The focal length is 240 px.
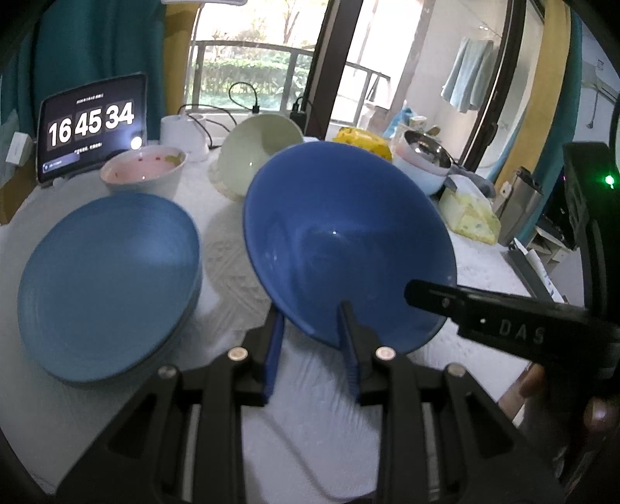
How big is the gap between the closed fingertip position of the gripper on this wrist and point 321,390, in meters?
0.070

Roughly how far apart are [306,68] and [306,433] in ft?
7.238

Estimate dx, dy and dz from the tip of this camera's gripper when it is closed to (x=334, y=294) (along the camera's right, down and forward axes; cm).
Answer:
(2.1, -0.1, 5.0)

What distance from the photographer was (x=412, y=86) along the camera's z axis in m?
1.759

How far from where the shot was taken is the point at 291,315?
0.110m

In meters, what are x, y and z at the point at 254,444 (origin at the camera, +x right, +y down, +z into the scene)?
(-0.034, 0.124, 0.111)

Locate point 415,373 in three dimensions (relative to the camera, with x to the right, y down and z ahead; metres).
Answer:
(0.037, 0.042, 0.068)

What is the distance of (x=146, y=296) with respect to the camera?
164 millimetres

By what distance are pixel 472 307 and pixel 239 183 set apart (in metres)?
0.302

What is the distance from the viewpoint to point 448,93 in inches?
53.67

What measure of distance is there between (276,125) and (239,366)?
0.989ft

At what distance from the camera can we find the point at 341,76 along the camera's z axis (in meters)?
0.500

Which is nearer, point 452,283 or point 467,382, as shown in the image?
point 467,382

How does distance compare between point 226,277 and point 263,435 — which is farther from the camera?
point 226,277

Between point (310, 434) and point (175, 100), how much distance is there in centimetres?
55.5

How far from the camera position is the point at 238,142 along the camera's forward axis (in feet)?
0.992

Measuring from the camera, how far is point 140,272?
6.99 inches

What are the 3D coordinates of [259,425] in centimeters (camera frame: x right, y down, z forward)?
(-3.2, 11.5, 12.2)

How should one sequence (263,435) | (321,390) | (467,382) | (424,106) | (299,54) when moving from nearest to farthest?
(467,382) → (263,435) → (321,390) → (299,54) → (424,106)

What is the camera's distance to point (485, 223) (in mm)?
361

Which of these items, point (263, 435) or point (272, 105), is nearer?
point (263, 435)

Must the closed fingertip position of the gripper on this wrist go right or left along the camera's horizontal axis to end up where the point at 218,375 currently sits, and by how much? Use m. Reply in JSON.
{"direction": "left", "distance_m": 0.030}

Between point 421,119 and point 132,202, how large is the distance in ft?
1.939

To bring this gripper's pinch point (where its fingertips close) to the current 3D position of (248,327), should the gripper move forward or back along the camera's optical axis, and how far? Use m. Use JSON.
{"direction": "forward", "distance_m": 0.047}

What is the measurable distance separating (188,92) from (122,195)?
1844 millimetres

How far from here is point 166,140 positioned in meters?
0.349

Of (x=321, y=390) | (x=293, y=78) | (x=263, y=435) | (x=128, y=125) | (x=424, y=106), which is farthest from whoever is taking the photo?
(x=424, y=106)
